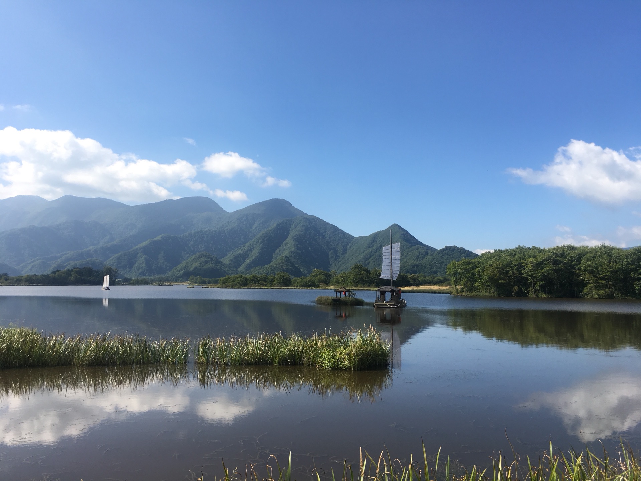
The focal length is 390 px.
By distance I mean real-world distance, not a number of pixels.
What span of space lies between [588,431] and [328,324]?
17.9 metres

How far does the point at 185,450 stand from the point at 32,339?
9.11 metres

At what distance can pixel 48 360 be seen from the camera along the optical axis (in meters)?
12.2

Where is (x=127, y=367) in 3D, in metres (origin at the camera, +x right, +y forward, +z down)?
(-6.17, 12.30, 4.05)

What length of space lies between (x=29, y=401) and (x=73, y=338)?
4529 mm

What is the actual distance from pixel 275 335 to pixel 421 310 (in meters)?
25.0

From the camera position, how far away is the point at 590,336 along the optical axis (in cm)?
1975

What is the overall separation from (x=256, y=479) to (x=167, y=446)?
3.42m

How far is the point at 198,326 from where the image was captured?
22.2 meters

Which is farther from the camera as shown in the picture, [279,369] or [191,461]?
[279,369]

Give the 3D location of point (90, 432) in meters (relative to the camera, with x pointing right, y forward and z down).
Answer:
(-4.28, 7.20, 3.58)

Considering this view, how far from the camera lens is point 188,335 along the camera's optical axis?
18641 mm

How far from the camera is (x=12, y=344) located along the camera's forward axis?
39.2 feet

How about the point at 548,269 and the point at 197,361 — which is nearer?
the point at 197,361

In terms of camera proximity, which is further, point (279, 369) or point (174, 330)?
point (174, 330)

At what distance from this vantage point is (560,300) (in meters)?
48.3

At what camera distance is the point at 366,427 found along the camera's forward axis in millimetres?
7574

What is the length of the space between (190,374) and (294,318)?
17005 millimetres

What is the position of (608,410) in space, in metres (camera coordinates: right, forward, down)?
(6.37, 8.55, 3.76)

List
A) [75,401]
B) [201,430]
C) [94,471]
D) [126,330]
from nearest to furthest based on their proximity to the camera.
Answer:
[94,471] < [201,430] < [75,401] < [126,330]

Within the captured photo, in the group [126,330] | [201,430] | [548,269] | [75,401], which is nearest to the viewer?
[201,430]

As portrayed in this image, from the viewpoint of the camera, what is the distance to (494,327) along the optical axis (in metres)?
24.1

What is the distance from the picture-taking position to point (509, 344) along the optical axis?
1758 centimetres
